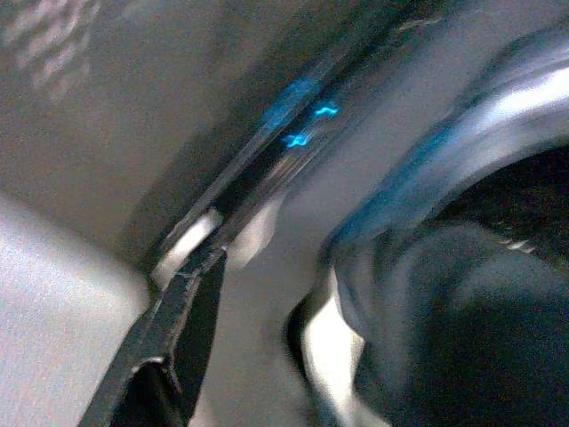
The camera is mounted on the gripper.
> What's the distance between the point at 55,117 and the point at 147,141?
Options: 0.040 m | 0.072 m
0.040 m
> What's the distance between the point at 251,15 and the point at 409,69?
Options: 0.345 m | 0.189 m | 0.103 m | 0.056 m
0.103 m
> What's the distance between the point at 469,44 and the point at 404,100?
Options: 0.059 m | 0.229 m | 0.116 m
0.059 m
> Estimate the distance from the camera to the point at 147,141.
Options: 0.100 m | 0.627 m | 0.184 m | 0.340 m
0.184 m
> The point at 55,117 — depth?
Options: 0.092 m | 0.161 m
0.161 m
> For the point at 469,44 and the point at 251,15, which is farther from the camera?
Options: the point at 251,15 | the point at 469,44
the point at 469,44
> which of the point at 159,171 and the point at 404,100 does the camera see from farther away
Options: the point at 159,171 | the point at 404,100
the point at 404,100
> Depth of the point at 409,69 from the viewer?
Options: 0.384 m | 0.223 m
0.223 m
